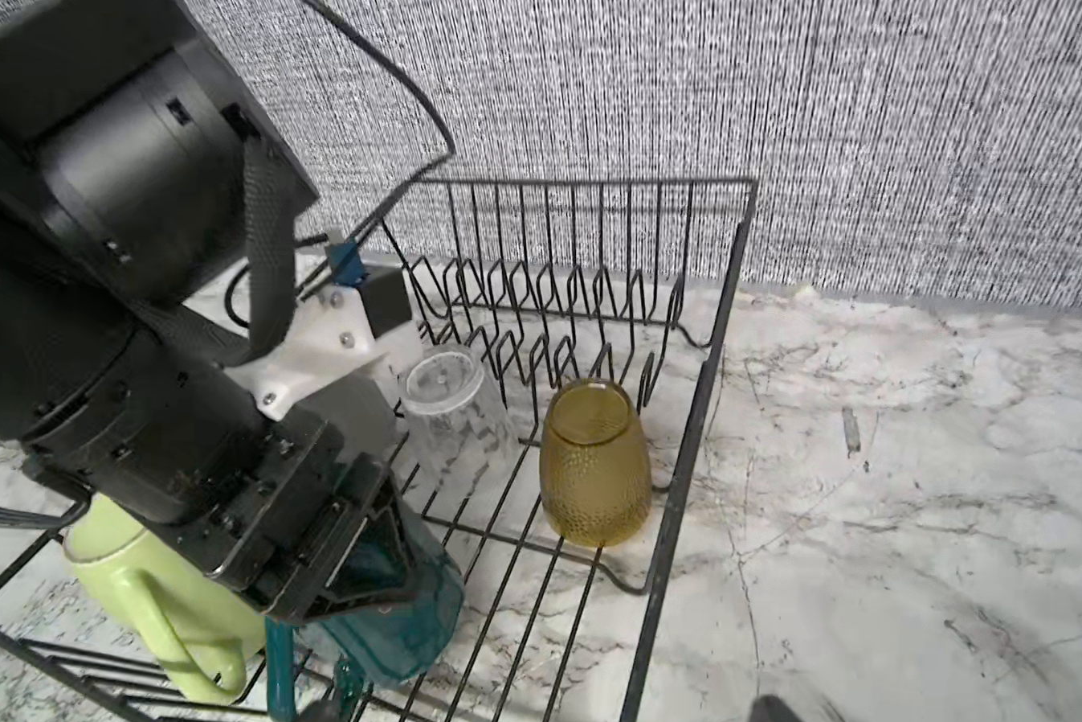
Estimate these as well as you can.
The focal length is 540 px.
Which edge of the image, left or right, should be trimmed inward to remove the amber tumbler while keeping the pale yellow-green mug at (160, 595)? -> Right.
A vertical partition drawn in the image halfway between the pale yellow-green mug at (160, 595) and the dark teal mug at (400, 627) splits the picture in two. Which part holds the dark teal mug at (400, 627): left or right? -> Right.
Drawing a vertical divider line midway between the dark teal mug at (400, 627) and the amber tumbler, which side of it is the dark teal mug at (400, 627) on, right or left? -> Left.
